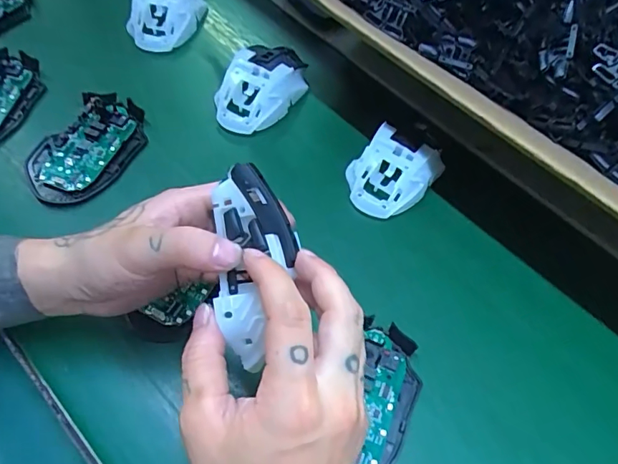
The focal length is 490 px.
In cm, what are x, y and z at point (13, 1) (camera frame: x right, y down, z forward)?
(-29.9, -23.3, 49.6)

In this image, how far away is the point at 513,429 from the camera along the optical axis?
1.098 ft

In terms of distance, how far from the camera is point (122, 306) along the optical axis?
29.9 cm

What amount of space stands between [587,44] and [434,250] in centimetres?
19.4

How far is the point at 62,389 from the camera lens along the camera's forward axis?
32.2 centimetres

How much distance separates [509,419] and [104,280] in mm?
282

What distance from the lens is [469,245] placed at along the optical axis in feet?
1.33

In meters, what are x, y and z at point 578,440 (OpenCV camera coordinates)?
(0.183, 0.141, 0.330)

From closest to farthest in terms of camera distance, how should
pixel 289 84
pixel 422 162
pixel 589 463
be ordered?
pixel 589 463
pixel 422 162
pixel 289 84

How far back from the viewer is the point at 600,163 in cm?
37.3

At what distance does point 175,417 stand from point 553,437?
0.26m

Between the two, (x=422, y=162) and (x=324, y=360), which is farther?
(x=422, y=162)

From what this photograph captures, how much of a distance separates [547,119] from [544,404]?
212 mm

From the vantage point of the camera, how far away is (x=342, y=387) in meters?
0.23

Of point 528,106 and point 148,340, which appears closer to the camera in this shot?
point 148,340

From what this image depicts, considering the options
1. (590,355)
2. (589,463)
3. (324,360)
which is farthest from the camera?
(590,355)

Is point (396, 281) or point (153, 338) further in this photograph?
point (396, 281)

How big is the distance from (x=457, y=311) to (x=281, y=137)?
22.1 cm

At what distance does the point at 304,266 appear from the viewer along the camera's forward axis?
0.26m

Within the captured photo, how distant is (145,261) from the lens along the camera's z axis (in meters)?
0.25

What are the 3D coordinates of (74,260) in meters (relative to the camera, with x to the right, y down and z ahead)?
(-0.131, 0.016, 0.272)

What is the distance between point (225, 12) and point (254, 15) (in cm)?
3.5

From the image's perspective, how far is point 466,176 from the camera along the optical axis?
0.55 m
